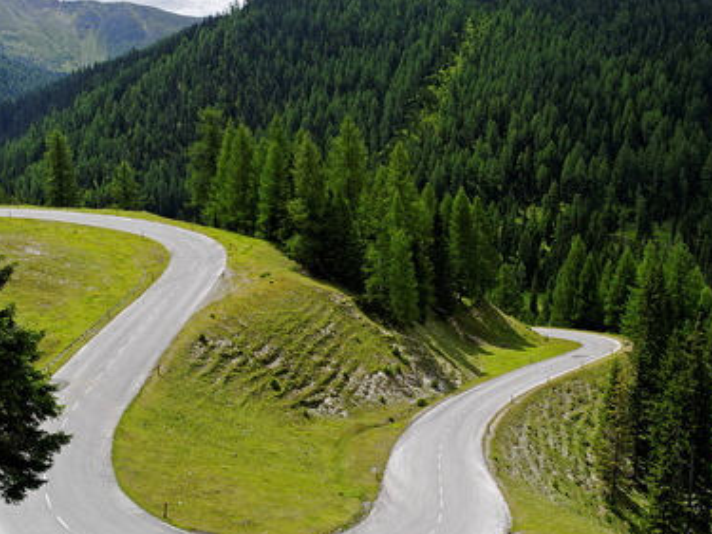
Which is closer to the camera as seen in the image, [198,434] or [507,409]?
[198,434]

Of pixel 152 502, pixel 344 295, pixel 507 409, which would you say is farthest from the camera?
pixel 344 295

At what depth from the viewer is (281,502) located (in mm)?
37459

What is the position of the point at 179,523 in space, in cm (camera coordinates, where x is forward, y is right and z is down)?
(3277, -872, 1271)

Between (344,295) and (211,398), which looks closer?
(211,398)

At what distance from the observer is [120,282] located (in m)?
67.4

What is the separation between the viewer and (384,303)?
2868 inches

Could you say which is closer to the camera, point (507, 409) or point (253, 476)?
point (253, 476)

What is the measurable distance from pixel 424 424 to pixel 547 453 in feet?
36.6

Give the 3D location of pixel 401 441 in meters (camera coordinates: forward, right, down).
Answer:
(52.26, 3.59, 13.81)

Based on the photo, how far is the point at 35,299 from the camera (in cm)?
6023

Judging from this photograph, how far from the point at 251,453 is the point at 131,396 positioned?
31.6 feet

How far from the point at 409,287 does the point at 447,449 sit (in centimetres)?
2491

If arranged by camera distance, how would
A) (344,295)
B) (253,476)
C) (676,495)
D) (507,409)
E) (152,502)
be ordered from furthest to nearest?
(344,295) > (507,409) > (676,495) > (253,476) > (152,502)

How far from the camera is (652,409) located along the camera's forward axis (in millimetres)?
61299

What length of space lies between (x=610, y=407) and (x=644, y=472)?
6.59 m

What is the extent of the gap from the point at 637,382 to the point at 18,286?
57784 millimetres

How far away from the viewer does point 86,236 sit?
77868mm

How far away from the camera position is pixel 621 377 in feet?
196

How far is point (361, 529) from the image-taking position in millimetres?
35917

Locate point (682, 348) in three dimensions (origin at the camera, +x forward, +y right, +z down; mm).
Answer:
(63443, 31164, 7866)

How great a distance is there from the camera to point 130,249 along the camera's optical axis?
252 ft

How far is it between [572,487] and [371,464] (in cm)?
1822
